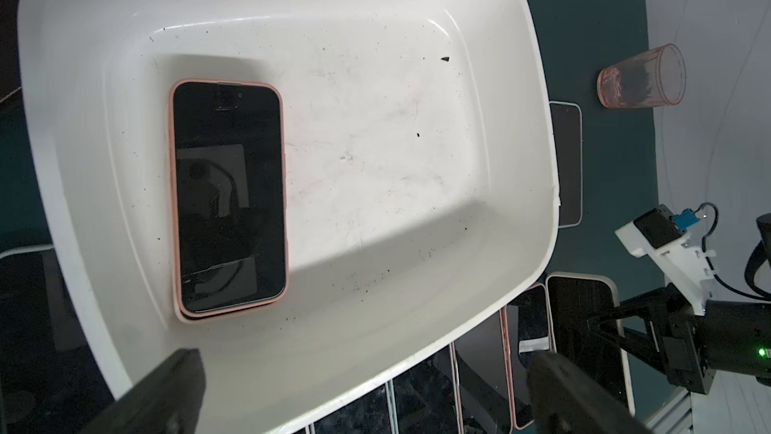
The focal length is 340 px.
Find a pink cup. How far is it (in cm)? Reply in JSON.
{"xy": [639, 78], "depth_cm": 44.2}
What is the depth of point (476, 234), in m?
0.365
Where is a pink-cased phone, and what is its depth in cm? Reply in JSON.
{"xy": [229, 194], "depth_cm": 23.4}
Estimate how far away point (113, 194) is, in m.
0.211
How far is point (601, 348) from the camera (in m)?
0.387
